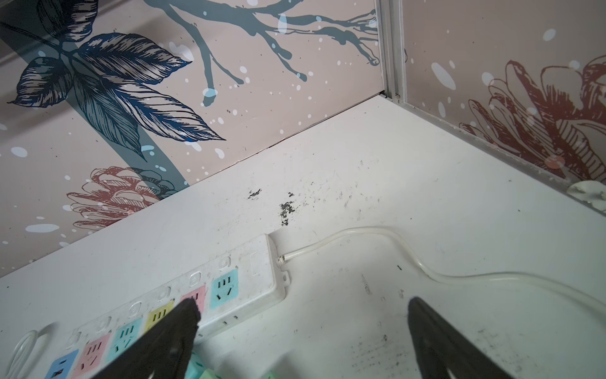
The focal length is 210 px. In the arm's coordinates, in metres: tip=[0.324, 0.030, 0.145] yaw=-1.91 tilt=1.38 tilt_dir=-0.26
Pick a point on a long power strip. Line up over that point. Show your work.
Long power strip: pixel (238, 283)
Where the gripper would land: below the image
Error right in the image ≈ -0.111 m
Error up in the image ≈ 0.082 m
Image right, in the arm's axes = (cos(yaw), sin(yaw)) = (cos(-1.91), sin(-1.91)) = (-0.333, -0.943)
Image up, in the arm's axes = (-sin(yaw), cos(yaw)) = (0.943, -0.333)
Move = error right × image right + error up × image up = -0.111 × (-0.333, -0.943) + 0.082 × (0.943, -0.333) = (0.114, 0.077) m
Target = tip + move = (0.324, 0.030) + (0.114, 0.077) = (0.438, 0.107) m
Length of the move = √(0.114² + 0.077²) = 0.138 m
Lined up to begin with (within 0.02 m)? 0.138 ≥ 0.02, so no
